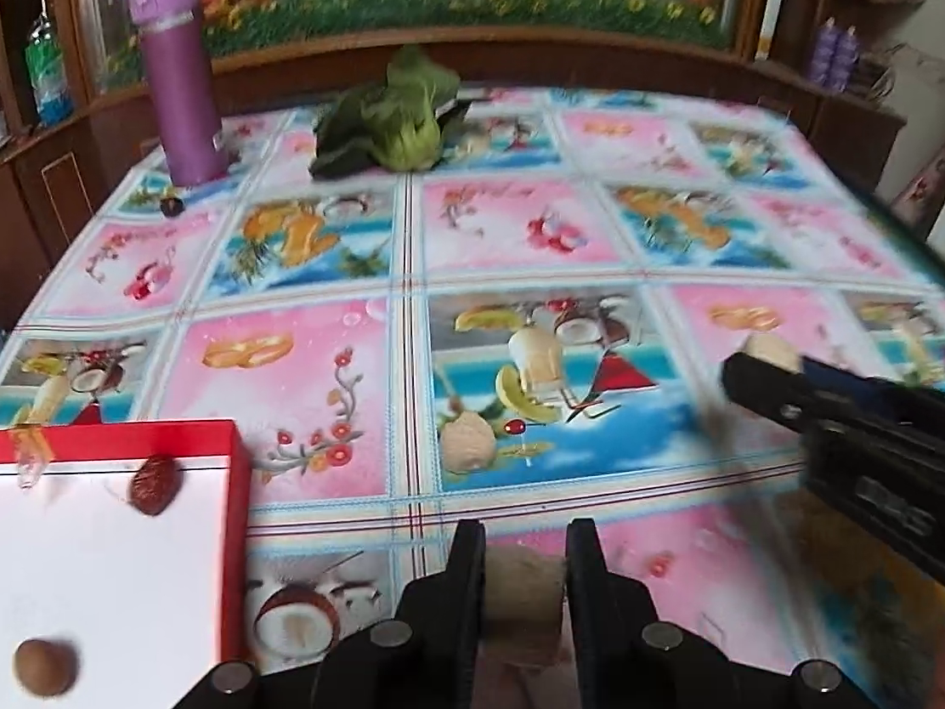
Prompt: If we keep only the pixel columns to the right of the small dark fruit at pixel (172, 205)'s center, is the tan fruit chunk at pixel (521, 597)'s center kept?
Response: yes

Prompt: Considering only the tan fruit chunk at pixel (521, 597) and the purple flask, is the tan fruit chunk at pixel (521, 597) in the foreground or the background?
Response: the foreground

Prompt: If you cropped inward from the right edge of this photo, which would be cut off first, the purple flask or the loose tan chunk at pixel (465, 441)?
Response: the loose tan chunk

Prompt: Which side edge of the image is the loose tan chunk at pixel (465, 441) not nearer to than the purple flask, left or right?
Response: left

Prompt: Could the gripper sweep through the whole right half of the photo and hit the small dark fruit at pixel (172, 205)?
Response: no

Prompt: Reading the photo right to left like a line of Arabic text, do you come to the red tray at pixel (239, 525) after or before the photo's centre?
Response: after

